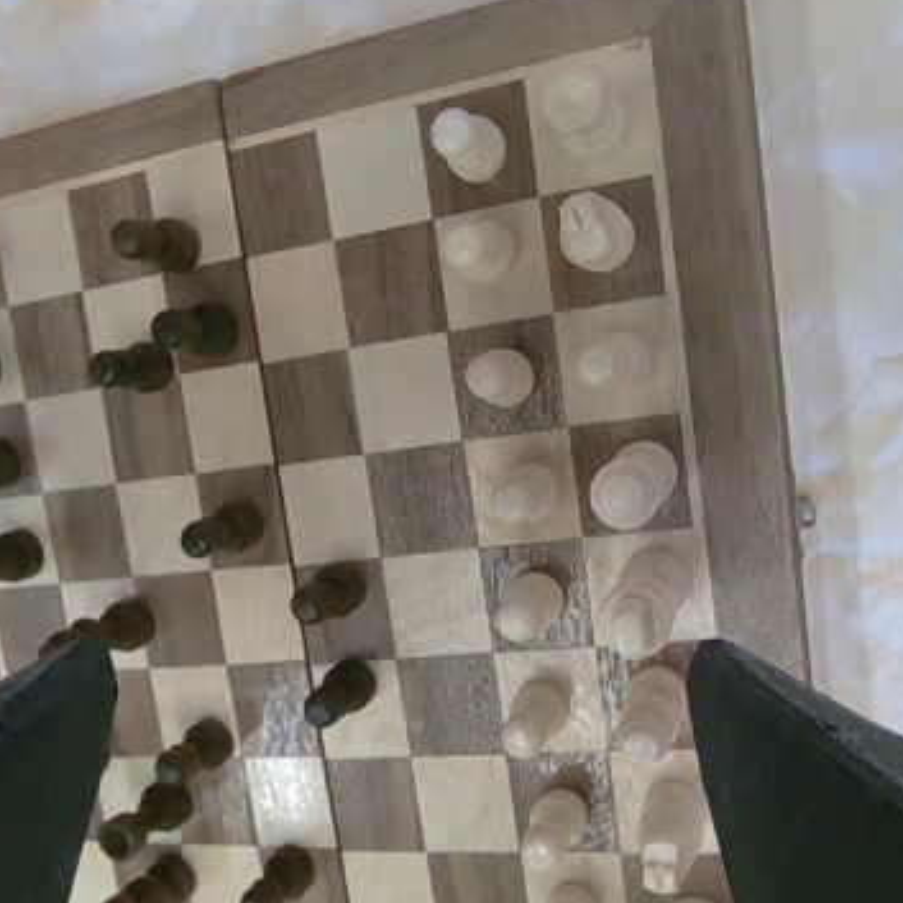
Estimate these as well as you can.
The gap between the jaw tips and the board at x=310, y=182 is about 18 cm.
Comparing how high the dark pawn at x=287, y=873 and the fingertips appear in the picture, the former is lower.
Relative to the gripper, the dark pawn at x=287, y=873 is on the left.
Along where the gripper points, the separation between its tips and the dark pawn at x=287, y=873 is 4 cm.
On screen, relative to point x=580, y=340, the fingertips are lower.
